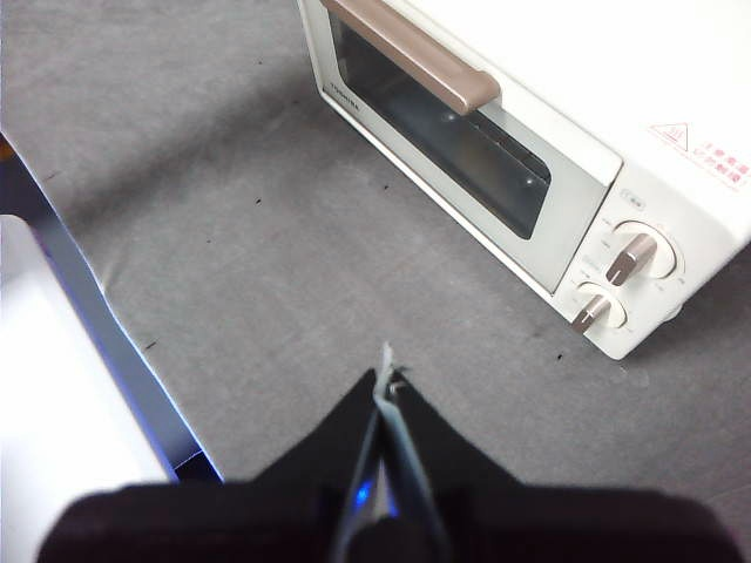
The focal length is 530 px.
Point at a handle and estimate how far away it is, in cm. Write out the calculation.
Pixel: (465, 88)
Opposite edges: (397, 64), (422, 31)
Size in pixels = sqrt((422 - 397)**2 + (64 - 31)**2) = 41 px
True size ~ 2.3 cm
Distance = focal length * true size / size in pixels = 530 * 2.3 / 41 = 29.7 cm
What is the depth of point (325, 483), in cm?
7.8
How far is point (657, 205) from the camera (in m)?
0.260
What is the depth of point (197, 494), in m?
0.056
